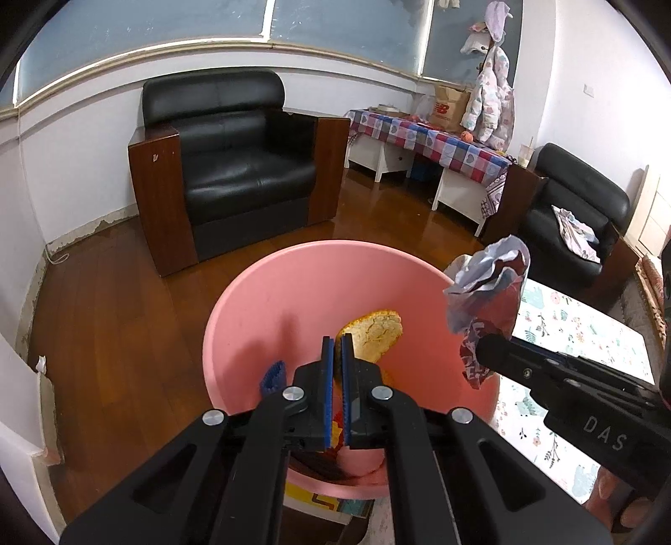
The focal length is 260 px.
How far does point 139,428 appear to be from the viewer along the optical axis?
45.8cm

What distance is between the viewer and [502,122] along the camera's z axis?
4.256 ft

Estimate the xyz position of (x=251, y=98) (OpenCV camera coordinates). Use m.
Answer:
(-0.449, -0.941, 1.076)

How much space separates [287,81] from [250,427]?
5.957ft

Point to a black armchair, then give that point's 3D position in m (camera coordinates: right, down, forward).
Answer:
(235, 167), at (-0.395, -0.427, 0.894)

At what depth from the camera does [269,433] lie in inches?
2.37

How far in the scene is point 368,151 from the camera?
183.0 cm

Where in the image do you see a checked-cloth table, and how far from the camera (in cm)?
(424, 138), 140.4 cm

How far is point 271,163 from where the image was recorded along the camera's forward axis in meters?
0.960

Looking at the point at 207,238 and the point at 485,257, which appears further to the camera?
the point at 207,238

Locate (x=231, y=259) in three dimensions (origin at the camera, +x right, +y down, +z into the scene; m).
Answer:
(-0.433, -0.069, 1.003)

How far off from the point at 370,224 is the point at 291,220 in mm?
452

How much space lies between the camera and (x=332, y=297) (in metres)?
0.284

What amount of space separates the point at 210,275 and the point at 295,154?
642mm

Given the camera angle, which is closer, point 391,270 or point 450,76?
point 391,270

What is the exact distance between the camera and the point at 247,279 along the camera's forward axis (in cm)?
20.5

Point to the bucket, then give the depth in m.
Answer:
[260,302], 0.227 m

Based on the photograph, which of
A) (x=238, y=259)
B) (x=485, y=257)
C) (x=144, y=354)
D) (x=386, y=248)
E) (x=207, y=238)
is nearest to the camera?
(x=485, y=257)

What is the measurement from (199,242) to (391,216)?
1059 millimetres

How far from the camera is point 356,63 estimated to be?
1.434m
